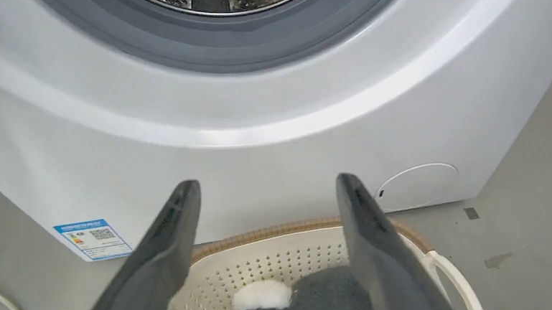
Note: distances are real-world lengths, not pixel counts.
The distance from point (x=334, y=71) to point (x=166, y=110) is 17 centimeters.
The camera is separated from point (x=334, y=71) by 34 centimeters.
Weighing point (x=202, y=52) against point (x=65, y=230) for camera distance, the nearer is point (x=202, y=52).
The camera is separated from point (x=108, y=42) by 29 centimeters.
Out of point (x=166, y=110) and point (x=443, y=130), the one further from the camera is point (x=443, y=130).
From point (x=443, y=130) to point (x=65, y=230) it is 49 centimeters.
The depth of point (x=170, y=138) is 36 centimeters.
